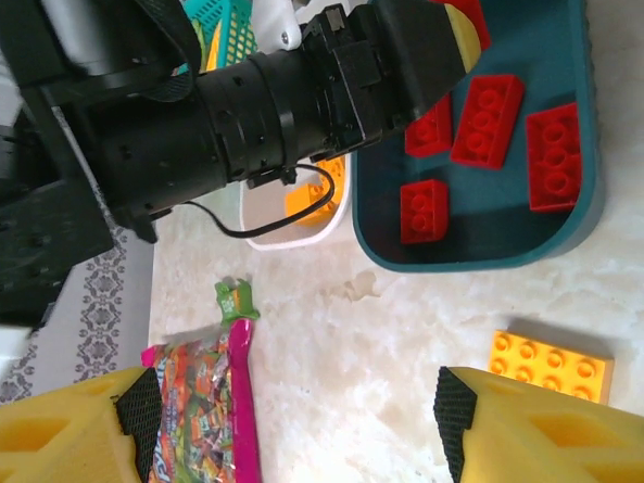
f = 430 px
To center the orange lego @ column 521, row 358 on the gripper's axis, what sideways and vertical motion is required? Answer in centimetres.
Move the gripper 14.1 centimetres to the right and 11.7 centimetres down.
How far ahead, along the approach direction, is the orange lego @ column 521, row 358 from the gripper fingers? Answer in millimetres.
Still 134 millimetres.
